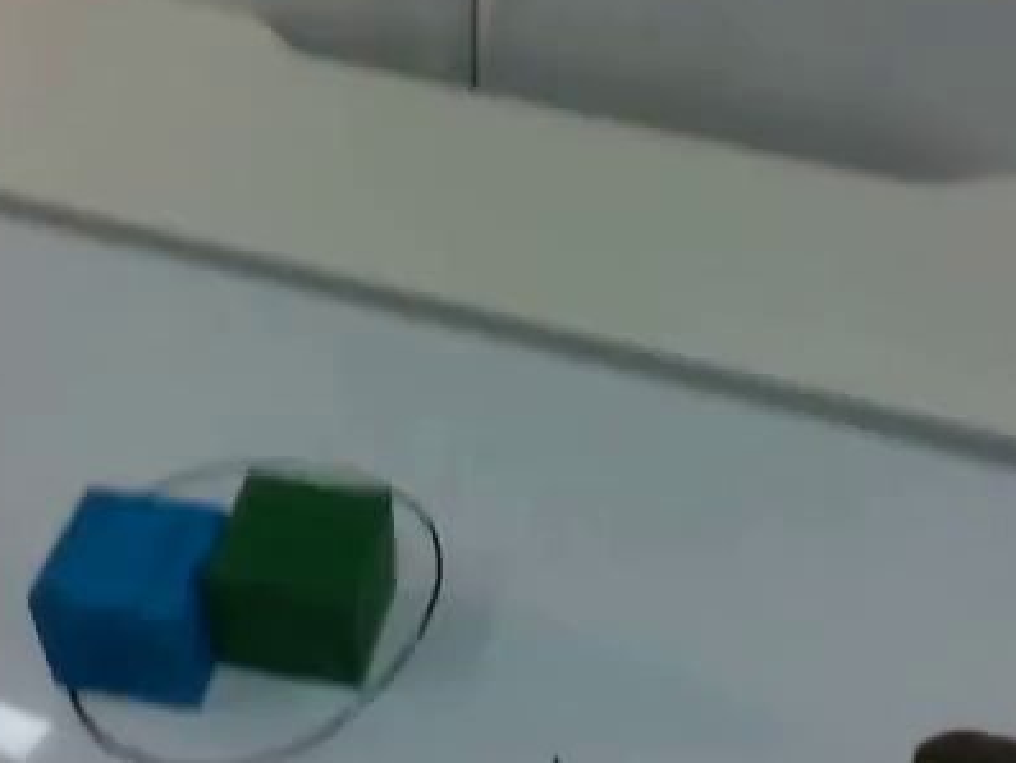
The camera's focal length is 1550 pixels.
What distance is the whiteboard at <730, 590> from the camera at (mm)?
Close to 542 millimeters.
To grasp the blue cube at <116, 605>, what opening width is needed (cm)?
My estimate is 5.0 centimeters.
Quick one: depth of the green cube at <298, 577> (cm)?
47.8 centimeters.
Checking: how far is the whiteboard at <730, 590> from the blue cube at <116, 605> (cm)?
About 21.1 centimeters apart.
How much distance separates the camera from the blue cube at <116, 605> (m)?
Somewhere near 0.469 meters.
